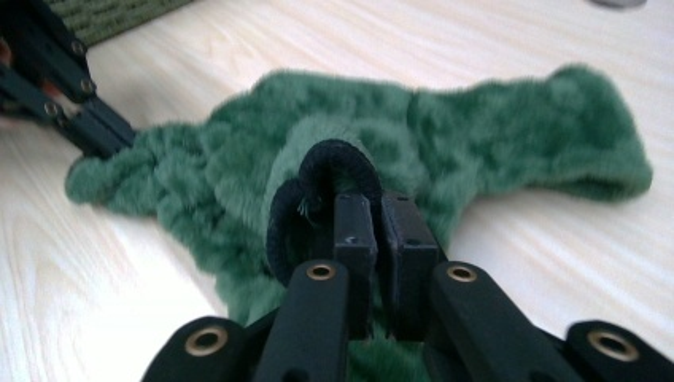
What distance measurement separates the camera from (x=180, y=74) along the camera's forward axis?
27.6cm

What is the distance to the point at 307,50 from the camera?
28.0 cm

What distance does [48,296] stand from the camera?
0.578ft

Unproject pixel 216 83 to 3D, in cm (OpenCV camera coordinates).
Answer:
(-9.2, -8.2, 26.5)

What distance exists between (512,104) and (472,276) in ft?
0.476

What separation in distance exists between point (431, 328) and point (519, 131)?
0.474ft

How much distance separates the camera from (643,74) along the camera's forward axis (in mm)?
235

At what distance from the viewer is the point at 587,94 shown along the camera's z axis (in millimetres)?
173

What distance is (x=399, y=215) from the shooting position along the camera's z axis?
8.7cm

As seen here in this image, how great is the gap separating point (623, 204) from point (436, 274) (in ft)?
0.568

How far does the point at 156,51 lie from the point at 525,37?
12.03 inches

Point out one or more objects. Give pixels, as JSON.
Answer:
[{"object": "dark cuff", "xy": [331, 171]}]

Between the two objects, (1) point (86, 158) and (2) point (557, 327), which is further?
(1) point (86, 158)

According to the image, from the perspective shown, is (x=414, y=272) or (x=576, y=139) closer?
(x=414, y=272)

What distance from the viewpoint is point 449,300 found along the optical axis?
2.42 inches

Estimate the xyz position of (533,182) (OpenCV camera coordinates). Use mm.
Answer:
(102, -4, 178)

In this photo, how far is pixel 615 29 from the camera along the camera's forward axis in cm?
26.5

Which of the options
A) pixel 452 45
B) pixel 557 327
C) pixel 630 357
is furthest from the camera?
pixel 452 45
